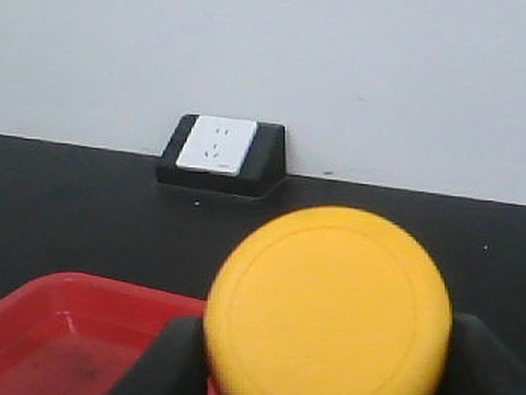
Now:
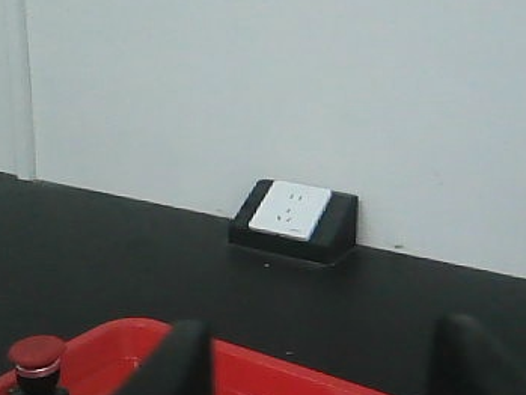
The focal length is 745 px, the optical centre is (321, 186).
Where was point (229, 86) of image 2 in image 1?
[142, 20]
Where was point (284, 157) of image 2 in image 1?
[206, 91]
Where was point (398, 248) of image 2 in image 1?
[328, 174]
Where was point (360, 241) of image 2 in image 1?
[290, 171]
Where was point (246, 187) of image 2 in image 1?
[171, 124]
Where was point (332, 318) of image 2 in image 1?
hidden
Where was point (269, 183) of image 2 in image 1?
[193, 118]
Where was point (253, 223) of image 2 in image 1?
[181, 161]
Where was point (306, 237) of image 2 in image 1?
[235, 171]
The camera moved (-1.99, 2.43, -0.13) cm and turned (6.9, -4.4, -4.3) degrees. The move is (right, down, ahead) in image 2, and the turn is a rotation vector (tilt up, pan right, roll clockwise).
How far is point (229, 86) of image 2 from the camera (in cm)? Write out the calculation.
Match in image 1: (142, 20)
Lens distortion: small
Without the rotation = (142, 20) rotated by (-6.9, 4.4, 4.3) degrees = (214, 104)
Shift in y = 104 − 86 = 18 px
Pixels from centre = 104 − 186 = -82 px
Depth = (focal length × move down − pixels from centre × move ahead) ÷ shift = (745 × 2.43 − (-82) × (-0.13)) ÷ 18 = (1810.35 − 10.66) ÷ 18 = 1799.69 ÷ 18 = 100.0 cm
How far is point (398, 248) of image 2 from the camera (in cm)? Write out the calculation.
Match in image 1: (328, 174)
Lens distortion: small
Without the rotation = (328, 174) rotated by (-6.9, 4.4, 4.3) degrees = (383, 267)
Shift in y = 267 − 248 = 19 px
Pixels from centre = 267 − 186 = 81 px
Depth = (focal length × move down − pixels from centre × move ahead) ÷ shift = (745 × 2.43 − 81 × (-0.13)) ÷ 19 = (1810.35 − (-10.53)) ÷ 19 = 1820.88 ÷ 19 = 95.8 cm
